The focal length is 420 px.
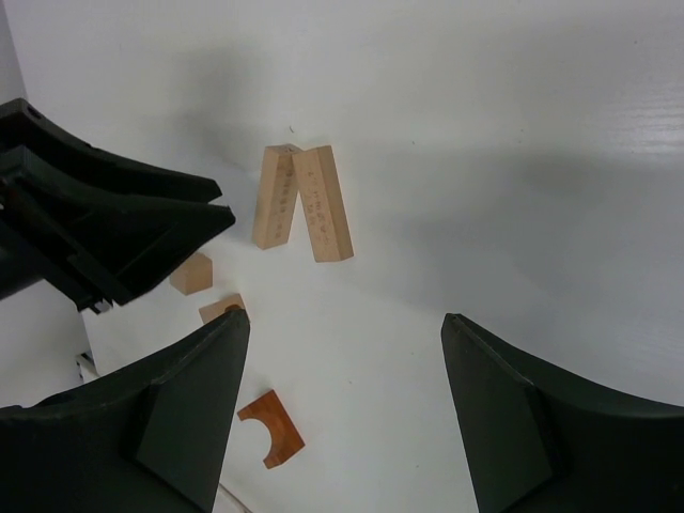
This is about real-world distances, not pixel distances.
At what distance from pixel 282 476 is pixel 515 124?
396 millimetres

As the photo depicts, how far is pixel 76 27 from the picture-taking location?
0.471 m

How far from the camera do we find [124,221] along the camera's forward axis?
22.7 centimetres

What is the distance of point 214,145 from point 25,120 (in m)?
0.154

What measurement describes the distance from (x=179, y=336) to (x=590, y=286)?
0.450 m

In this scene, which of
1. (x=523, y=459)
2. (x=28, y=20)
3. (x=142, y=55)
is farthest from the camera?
(x=28, y=20)

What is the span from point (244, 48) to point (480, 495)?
311 mm

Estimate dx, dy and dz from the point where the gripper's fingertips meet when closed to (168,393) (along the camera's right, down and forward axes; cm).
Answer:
(-3.4, 0.5, -6.5)

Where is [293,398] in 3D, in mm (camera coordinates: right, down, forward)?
(-51, 123, 379)

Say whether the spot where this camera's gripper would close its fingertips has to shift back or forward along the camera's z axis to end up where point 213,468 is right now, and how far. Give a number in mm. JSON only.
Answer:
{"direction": "back", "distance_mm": 37}

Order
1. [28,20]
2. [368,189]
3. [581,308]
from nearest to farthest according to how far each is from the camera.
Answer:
[581,308] → [368,189] → [28,20]

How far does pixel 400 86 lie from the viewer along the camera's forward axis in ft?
0.756

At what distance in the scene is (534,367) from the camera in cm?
9.3

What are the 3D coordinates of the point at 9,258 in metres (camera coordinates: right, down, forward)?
(-0.169, -0.002, 0.206)

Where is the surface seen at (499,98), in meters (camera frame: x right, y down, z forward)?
(0.071, -0.078, 0.199)

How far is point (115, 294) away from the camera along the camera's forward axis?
0.239 m

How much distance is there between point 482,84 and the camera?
20.2 cm

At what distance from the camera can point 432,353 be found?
0.264m

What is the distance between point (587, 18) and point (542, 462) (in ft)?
0.577

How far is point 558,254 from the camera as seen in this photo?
0.200m

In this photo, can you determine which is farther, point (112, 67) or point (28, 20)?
point (28, 20)

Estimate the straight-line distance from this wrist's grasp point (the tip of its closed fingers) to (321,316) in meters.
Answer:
0.178

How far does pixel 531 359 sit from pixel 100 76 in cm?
53.5

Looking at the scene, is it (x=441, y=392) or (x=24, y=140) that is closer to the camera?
(x=24, y=140)

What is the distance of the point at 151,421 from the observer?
7.7 cm

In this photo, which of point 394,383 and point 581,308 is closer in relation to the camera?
point 581,308

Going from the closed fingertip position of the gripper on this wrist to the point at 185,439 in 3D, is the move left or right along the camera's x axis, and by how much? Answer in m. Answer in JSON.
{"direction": "left", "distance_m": 0.034}
